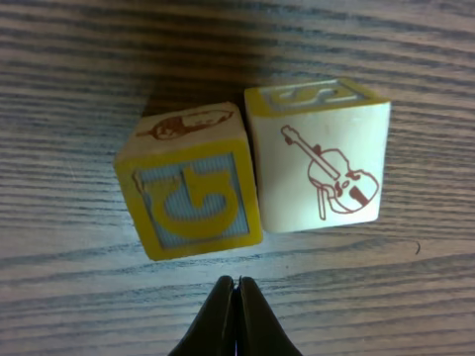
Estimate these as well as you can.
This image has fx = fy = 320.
lateral correction for the cream picture block located at (318, 122): right
lateral correction for the yellow-faced block located at (183, 167): left
Fingers up or down in cam image for the yellow-faced block located at (183, 167): up
EE-frame vertical error the cream picture block located at (318, 122): up by 5 cm
